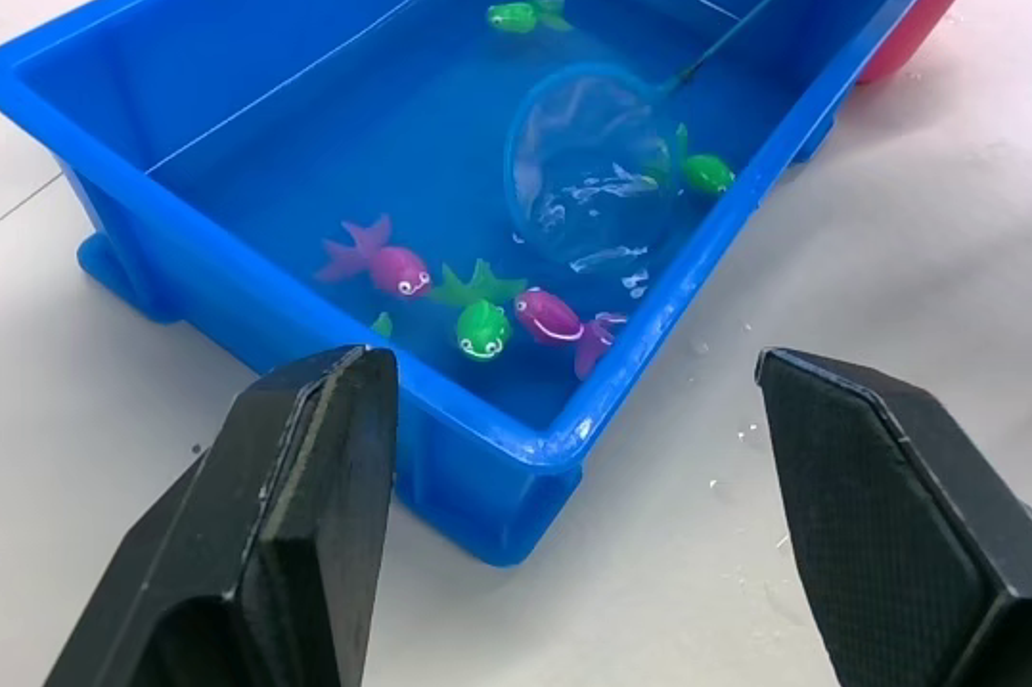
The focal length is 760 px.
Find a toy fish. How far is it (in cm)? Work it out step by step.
Location: (481, 322)
Edge pixels: (468, 357), (494, 305)
Size in pixels = √((494 - 468)² + (357 - 305)²) = 58 px
Physical size ≈ 1.9 cm
Depth = focal length · physical size / size in pixels = 760 · 1.9 / 58 = 24.9 cm
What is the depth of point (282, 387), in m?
0.073
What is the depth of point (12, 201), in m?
0.273
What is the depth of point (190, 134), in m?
0.254
